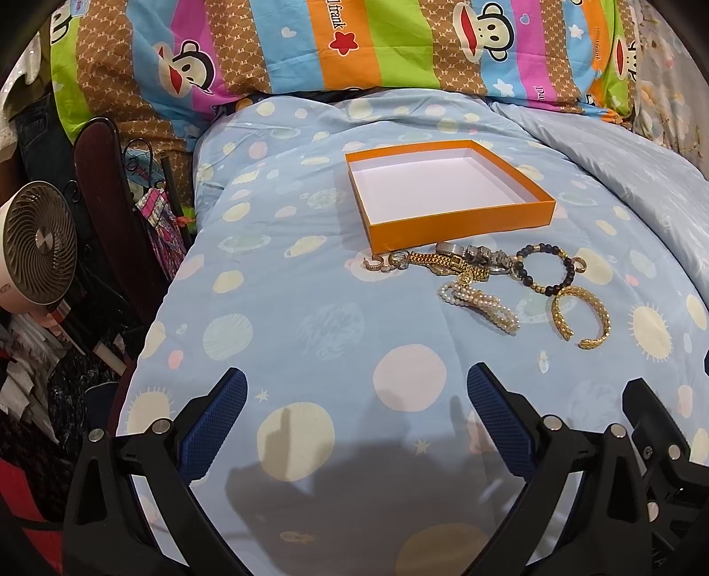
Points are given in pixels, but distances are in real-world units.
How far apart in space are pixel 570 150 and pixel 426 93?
0.34 meters

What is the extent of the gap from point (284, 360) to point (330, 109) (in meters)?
0.58

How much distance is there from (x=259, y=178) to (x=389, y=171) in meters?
0.23

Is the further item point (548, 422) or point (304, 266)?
point (304, 266)

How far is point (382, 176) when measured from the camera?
1.194ft

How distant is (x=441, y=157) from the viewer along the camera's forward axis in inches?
14.98

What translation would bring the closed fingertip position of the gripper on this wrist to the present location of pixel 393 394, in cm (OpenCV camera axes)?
(2.4, 3.1, 3.0)

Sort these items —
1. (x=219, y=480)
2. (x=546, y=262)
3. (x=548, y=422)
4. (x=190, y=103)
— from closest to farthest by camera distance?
(x=548, y=422), (x=219, y=480), (x=546, y=262), (x=190, y=103)

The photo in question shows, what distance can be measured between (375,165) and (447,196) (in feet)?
0.45

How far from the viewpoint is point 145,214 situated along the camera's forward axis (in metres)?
0.42

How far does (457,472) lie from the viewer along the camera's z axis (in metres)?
0.12

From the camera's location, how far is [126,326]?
0.56m

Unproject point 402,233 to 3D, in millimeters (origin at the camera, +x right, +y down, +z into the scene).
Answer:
(42, -49, 236)

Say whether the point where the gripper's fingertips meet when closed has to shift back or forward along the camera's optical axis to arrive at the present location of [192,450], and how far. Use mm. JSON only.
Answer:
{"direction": "back", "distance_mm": 69}

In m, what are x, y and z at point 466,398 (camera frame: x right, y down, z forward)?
(0.069, 0.068, 0.149)

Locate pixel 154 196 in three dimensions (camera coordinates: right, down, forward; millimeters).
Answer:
(-403, -185, 422)

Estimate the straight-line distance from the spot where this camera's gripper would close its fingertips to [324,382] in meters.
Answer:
0.06

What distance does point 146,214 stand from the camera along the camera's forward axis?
0.42 metres

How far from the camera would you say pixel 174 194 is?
45.3 centimetres

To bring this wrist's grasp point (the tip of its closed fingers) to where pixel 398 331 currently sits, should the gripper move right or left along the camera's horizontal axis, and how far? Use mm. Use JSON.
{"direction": "right", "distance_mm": 32}

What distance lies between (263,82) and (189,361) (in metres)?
0.64

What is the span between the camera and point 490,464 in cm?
11.8

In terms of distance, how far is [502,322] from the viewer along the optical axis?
0.17 meters

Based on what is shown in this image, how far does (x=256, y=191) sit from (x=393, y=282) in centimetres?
29.6

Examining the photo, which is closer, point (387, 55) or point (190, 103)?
point (190, 103)

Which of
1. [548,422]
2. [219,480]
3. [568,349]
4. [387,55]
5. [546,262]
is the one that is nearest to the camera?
[548,422]

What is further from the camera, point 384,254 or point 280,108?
point 280,108
